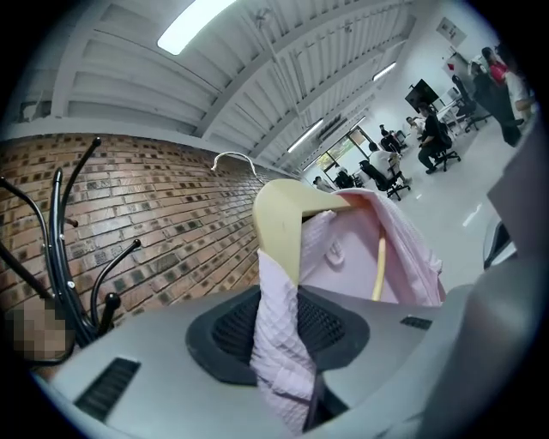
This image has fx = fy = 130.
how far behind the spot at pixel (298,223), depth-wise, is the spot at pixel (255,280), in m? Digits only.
0.817
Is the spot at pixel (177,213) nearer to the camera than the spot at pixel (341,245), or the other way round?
spot at pixel (341,245)
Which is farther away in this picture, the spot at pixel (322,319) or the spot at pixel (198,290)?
spot at pixel (198,290)
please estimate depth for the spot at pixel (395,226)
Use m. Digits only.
0.138
